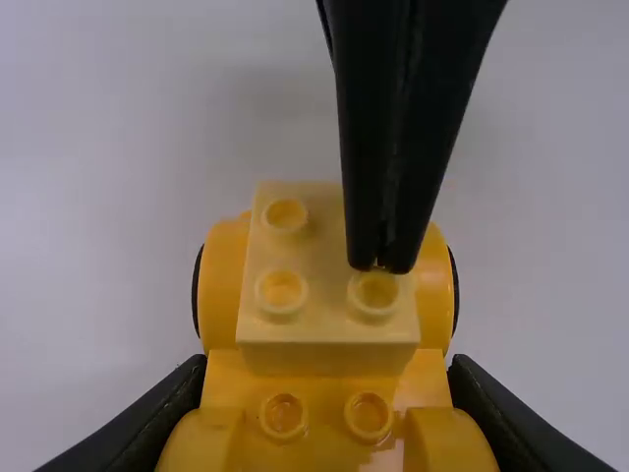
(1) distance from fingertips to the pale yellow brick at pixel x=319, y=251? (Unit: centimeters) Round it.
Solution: 4
